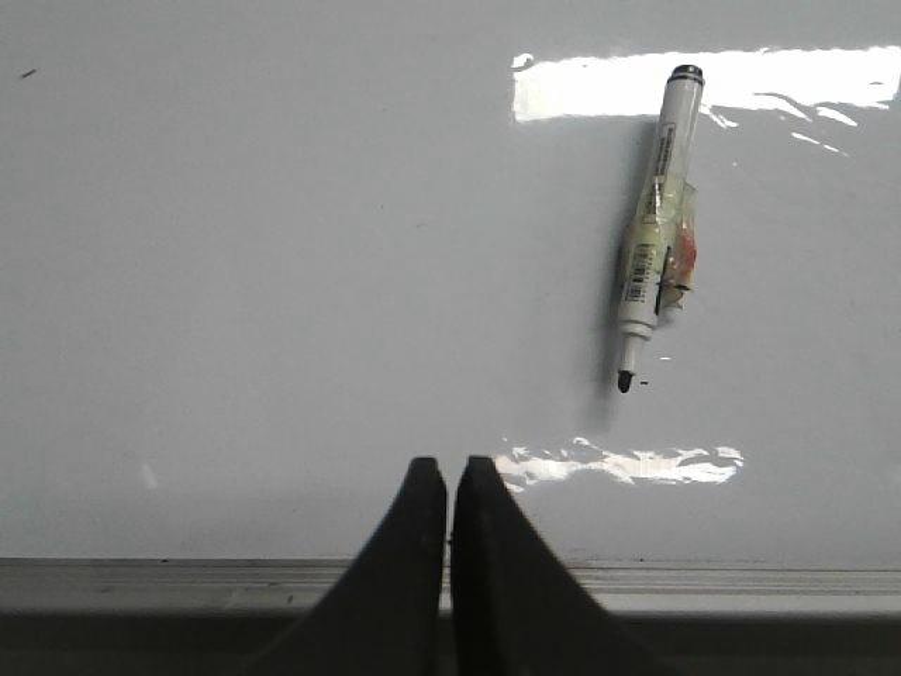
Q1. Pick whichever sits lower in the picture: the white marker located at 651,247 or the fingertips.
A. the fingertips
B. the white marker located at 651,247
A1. A.

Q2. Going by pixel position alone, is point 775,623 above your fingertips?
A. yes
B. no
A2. B.

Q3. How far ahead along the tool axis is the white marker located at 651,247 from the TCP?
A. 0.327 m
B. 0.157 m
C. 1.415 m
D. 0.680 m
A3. B.

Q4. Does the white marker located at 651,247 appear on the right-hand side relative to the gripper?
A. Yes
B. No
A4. A.

